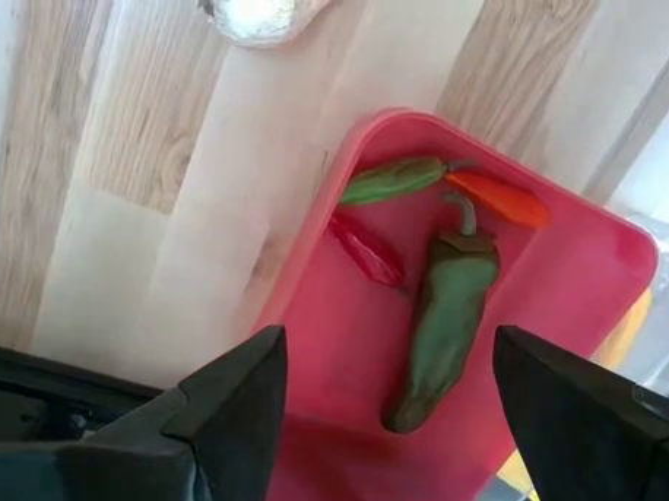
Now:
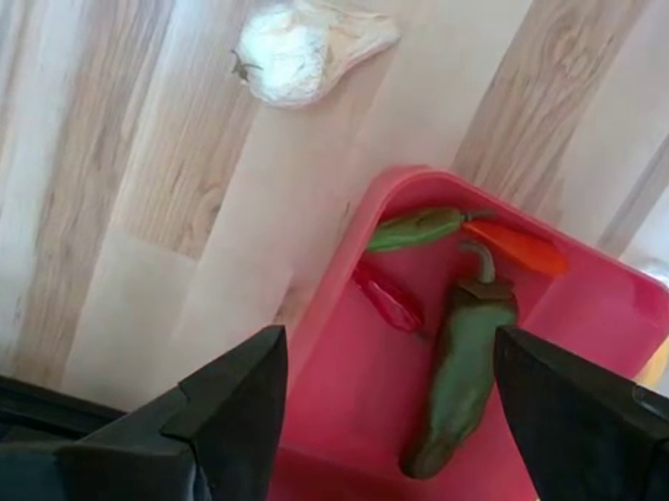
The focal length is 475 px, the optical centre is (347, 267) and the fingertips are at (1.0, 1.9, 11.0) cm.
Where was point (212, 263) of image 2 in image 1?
[184, 218]
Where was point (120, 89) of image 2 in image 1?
[76, 25]
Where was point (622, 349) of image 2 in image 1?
[603, 301]
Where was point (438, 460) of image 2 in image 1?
[420, 415]
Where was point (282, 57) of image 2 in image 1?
out of view
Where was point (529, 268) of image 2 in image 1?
[512, 219]
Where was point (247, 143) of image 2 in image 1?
[217, 88]
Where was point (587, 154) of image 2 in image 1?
[575, 99]
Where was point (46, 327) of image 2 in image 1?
[11, 289]
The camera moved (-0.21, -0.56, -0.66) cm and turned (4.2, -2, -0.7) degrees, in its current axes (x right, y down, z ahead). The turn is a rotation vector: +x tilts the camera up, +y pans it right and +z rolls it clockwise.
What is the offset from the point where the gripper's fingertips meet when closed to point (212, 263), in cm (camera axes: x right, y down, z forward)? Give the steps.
Same point in image 1: (184, 218)
Lens distortion: small
Without the rotation = (184, 218) rotated by (-4.2, 2, 0.7) degrees = (203, 251)
Disparity in y = 251 - 263 = -12 px
Pixels from centre = 251 - 267 = -16 px
Depth = (focal length * move down - pixels from centre * move ahead) / disparity = (475 * (-0.56) - (-16) * (-0.66)) / (-12) = (-266 - 10.56) / (-12) = -276.56 / (-12) = 23.0 cm
Right of the camera = (x - centre x) * depth / focal length = (212 - 347) * 23.0 / 475 = -6.5 cm
Down from the camera = (y - centre y) * depth / focal length = (263 - 267) * 23.0 / 475 = -0.2 cm
From the fingertips = (right, down, depth) - fingertips = (-6.5, -0.2, 23.0) - (1.0, 1.9, 11.0) = (-7.5, -2.1, 12.0) cm
Is that point where the fingertips would close? no
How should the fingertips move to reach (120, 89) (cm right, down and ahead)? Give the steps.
Same point in image 1: (76, 25)
Lens distortion: small
Without the rotation = (76, 25) rotated by (-4.2, 2, 0.7) degrees = (109, 68)
Disparity in y = 68 - 89 = -21 px
Pixels from centre = 68 - 267 = -199 px
Depth = (focal length * move down - pixels from centre * move ahead) / disparity = (475 * (-0.56) - (-199) * (-0.66)) / (-21) = (-266 - 131.34) / (-21) = -397.34 / (-21) = 18.9 cm
Right of the camera ≈ -9.2 cm
Down from the camera ≈ -7.2 cm
From the fingertips = (right, down, depth) - fingertips = (-9.2, -7.2, 18.9) - (1.0, 1.9, 11.0) = (-10.2, -9.1, 7.9) cm
Is that point where the fingertips would close? no
